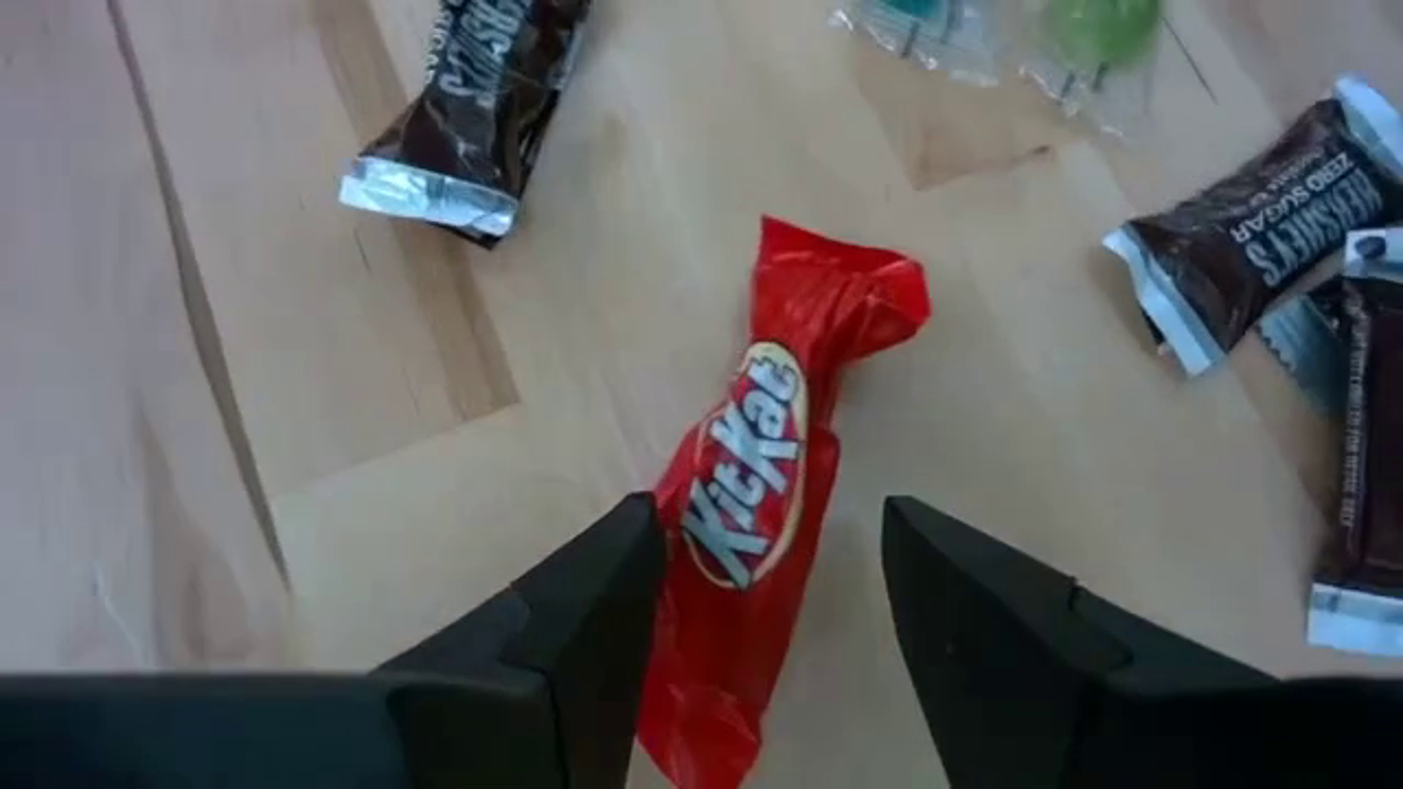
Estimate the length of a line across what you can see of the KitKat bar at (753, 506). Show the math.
Actual size ≈ 2.5 cm
Edges: (664, 472), (820, 533)
Size in pixels = √((820 - 664)² + (533 - 472)²) = 168 px
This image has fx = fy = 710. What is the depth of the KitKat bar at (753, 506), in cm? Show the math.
Distance = focal length × actual size / size in pixels = 710 × 2.5 / 168 = 10.6 cm
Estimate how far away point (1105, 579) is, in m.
0.13
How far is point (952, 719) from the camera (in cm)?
8.3
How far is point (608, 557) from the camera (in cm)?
8.2
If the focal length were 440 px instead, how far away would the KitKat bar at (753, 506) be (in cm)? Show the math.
Distance = focal length × actual size / size in pixels = 440 × 2.5 / 168 = 6.5 cm
